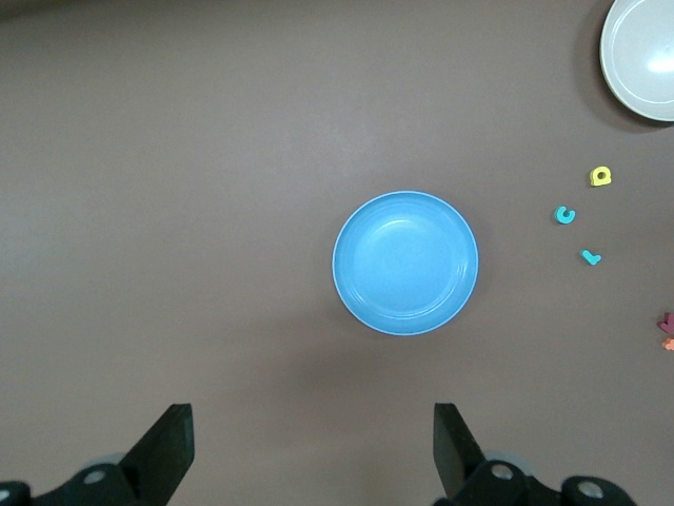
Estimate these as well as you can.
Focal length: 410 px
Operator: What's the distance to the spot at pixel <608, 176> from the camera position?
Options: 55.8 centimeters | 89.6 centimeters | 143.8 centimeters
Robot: 55.8 centimeters
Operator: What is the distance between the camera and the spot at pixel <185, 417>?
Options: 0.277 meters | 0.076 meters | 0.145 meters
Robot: 0.145 meters
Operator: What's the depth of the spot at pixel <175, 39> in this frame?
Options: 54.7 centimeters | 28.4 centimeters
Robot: 54.7 centimeters
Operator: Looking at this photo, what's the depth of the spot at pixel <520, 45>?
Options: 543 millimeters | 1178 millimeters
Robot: 543 millimeters
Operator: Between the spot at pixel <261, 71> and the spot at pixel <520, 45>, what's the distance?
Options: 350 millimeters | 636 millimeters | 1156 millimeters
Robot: 350 millimeters
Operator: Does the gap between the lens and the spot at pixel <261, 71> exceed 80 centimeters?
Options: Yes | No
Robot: No
